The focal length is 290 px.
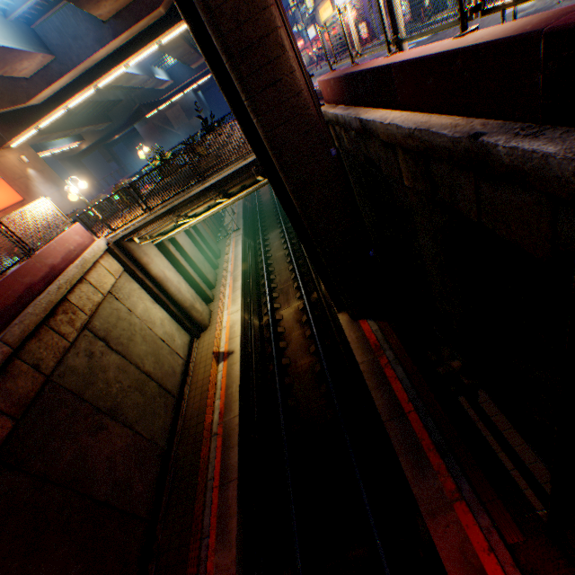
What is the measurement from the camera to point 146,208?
37.4 feet

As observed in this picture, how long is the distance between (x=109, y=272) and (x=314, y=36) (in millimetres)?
62520

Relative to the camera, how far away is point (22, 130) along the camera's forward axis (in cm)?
1833

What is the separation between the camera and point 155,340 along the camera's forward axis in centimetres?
1194

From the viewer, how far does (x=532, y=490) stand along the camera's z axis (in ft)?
17.9

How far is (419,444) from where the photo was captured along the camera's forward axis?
688 cm

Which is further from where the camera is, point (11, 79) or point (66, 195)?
point (66, 195)

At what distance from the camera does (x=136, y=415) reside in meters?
9.37

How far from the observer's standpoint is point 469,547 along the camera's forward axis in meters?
5.31

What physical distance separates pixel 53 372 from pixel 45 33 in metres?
18.4

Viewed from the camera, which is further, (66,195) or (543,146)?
(66,195)

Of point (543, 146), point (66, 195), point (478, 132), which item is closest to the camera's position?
point (543, 146)

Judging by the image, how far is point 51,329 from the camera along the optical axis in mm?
8047

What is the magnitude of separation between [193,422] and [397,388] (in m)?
7.39

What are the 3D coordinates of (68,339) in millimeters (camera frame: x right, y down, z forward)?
(-6379, 1506, 8383)

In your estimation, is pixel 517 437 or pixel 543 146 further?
pixel 517 437

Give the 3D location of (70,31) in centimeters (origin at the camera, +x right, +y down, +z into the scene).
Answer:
(-1141, -1344, 1512)

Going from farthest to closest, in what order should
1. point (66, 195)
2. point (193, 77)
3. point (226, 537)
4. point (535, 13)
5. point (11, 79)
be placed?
point (193, 77)
point (66, 195)
point (11, 79)
point (535, 13)
point (226, 537)

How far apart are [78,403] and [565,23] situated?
11.0 metres

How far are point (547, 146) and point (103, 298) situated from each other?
39.1 feet

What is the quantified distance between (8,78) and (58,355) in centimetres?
1798

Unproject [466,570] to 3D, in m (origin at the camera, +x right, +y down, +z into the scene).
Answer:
(3.20, 5.04, 5.13)

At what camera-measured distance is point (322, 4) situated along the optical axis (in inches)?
1364
